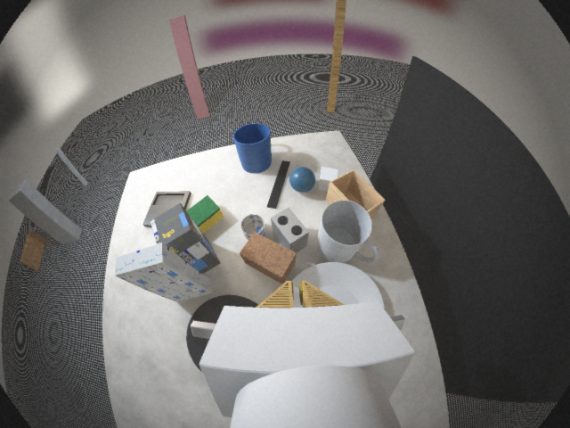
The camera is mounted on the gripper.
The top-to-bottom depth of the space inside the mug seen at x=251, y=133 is 4.2 in.
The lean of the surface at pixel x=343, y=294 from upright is 90 degrees.
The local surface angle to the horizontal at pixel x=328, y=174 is 0 degrees.
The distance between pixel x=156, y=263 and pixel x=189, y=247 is 3.8 in.
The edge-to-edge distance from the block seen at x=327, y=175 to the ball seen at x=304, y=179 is 0.4 in.
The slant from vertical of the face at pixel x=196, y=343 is 77 degrees.
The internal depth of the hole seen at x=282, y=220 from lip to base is 1.3 in.
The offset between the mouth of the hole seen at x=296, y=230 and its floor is 1.4 in.
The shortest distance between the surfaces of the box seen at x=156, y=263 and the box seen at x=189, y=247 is 0.5 in.
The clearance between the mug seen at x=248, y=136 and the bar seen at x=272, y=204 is 1.2 in.
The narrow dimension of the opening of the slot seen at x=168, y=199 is 1.6 in.
